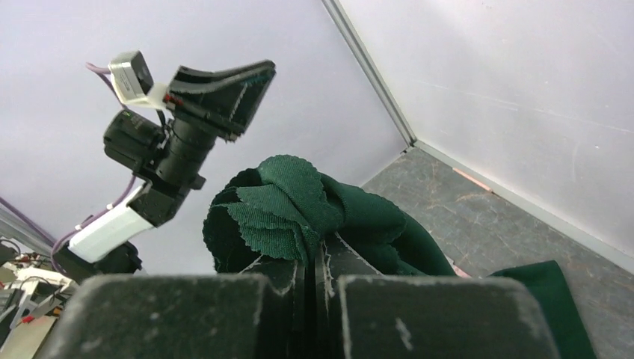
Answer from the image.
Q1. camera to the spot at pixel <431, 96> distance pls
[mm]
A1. 723 mm.

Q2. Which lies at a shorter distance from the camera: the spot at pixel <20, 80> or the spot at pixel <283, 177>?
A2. The spot at pixel <283, 177>.

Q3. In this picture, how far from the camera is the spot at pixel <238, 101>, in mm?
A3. 390 mm.

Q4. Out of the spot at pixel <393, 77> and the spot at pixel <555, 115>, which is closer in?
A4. The spot at pixel <555, 115>.

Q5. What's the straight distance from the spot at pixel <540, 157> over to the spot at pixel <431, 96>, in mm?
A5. 277 mm.

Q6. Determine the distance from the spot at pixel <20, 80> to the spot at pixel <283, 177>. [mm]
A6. 944 mm.

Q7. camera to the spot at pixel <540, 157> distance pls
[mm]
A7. 513 mm.

